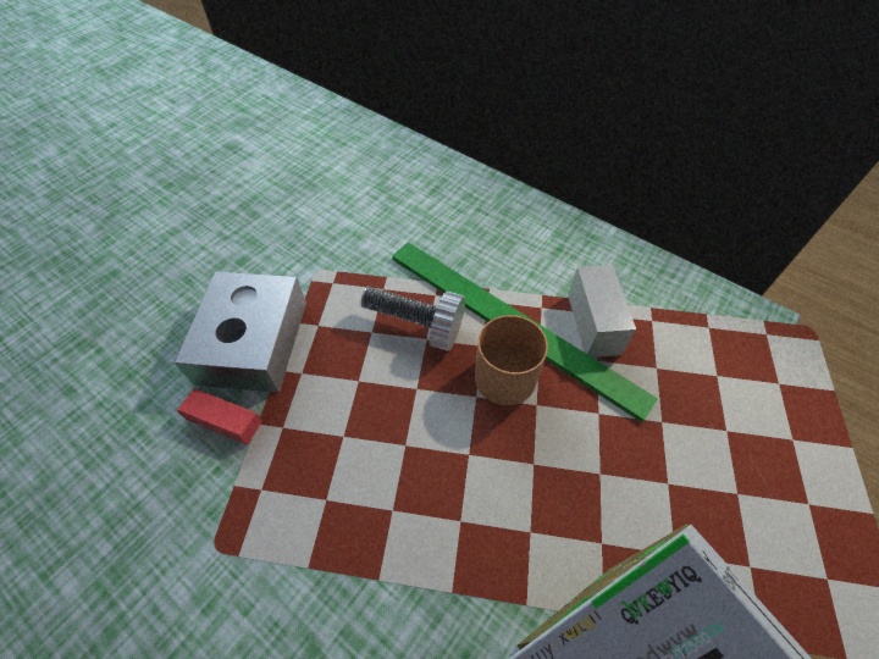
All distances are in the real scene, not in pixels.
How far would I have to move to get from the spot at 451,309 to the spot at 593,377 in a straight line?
13 cm
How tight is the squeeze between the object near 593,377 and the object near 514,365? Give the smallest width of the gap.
1 cm
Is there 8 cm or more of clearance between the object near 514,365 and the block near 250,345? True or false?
true
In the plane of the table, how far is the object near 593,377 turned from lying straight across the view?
40°
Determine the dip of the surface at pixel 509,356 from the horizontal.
0°
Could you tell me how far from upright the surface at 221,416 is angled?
90°
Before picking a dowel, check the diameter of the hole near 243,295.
2 cm
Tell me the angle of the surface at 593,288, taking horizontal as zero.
0°
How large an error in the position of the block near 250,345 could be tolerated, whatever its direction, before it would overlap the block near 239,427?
1 cm
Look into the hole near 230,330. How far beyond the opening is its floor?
2 cm
